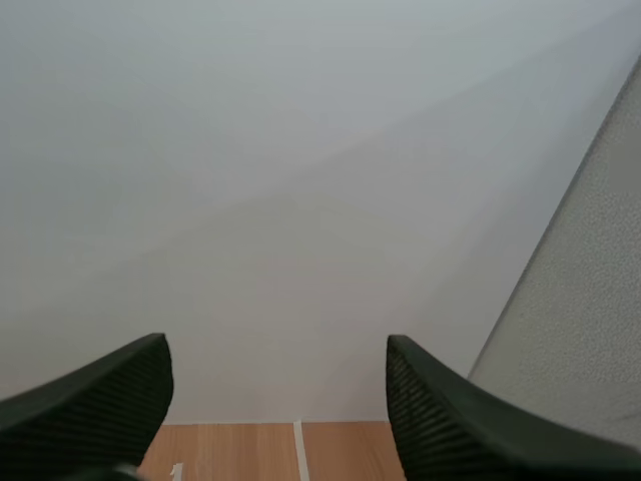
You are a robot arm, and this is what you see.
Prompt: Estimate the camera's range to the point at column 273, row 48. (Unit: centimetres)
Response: Depth: 32.7 centimetres.

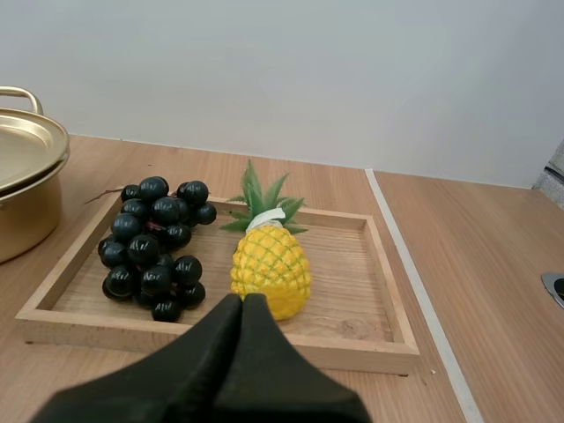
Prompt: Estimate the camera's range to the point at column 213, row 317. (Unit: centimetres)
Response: Depth: 9.5 centimetres.

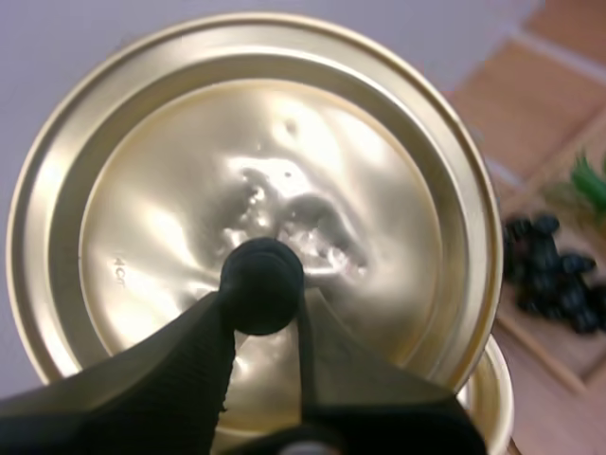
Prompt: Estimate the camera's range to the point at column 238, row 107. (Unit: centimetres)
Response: Depth: 14.7 centimetres.

